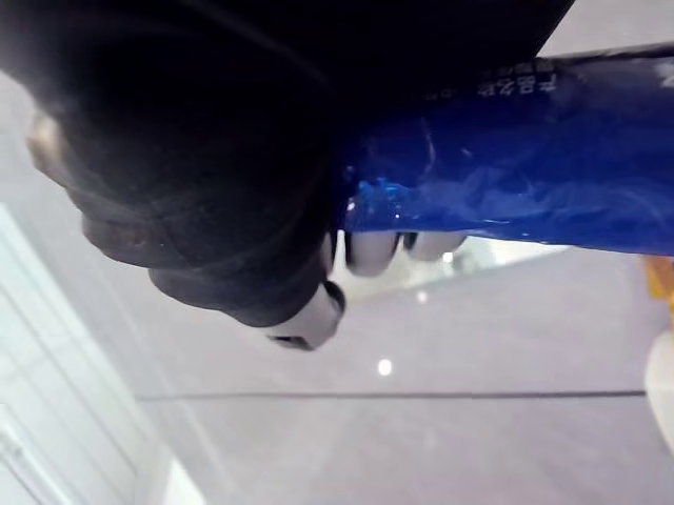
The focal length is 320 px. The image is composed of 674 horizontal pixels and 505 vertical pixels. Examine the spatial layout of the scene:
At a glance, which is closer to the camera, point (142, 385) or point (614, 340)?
point (614, 340)

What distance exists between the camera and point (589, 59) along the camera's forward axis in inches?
3.00

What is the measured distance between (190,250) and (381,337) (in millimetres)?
529

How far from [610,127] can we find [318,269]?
79 mm

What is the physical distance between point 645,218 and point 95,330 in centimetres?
131.3

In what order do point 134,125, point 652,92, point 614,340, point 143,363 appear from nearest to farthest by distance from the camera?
point 134,125, point 652,92, point 614,340, point 143,363

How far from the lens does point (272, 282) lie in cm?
8.3

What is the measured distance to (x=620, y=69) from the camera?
0.237ft

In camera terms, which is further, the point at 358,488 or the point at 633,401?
the point at 358,488

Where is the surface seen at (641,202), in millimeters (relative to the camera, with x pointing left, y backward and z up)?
(-76, -77, 15)

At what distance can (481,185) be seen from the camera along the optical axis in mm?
79

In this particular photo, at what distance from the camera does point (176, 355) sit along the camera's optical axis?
35.27 inches

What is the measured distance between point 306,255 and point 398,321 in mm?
479

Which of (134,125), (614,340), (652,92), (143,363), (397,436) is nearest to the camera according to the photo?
(134,125)

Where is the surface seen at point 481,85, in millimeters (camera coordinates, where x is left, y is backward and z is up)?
(-37, -76, 43)

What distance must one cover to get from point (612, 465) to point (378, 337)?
397mm

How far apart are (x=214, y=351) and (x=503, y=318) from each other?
65.7cm

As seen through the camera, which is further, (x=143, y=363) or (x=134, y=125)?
(x=143, y=363)

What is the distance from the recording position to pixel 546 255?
1.319 ft

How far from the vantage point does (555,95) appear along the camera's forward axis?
74 mm

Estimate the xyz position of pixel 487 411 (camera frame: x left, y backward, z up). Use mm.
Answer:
(-265, -536, -246)

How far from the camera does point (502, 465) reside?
57.2 cm

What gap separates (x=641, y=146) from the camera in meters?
0.073
